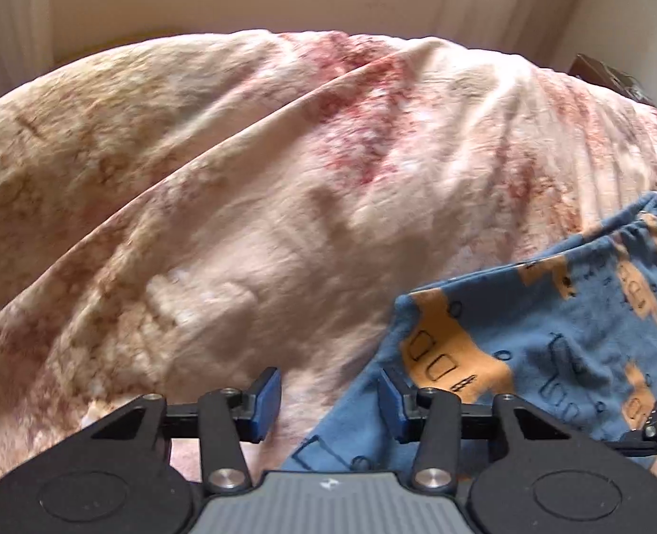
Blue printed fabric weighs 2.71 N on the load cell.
Say the depth of point column 104, row 299. 15.3 centimeters
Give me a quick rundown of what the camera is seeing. A rumpled pale pink cloth with reddish and brown mottled patches fills most of the view. A blue fabric item with orange patches and dark line drawings lies on it at the right. The black and grey gripper, with blue-tipped fingers, is along the bottom edge.
Between the bedspread @ column 232, row 199 and point column 458, row 56, which is nearer the lens? the bedspread @ column 232, row 199
Which is closest to the camera between point column 343, row 122 and the point @ column 564, row 341? the point @ column 564, row 341
Is it the case that point column 313, row 374 is closer to the camera than point column 499, row 55? True or false? true
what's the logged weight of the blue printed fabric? 2.71 N
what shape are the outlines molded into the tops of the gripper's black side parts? Oval
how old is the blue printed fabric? Can't tell from a photo.
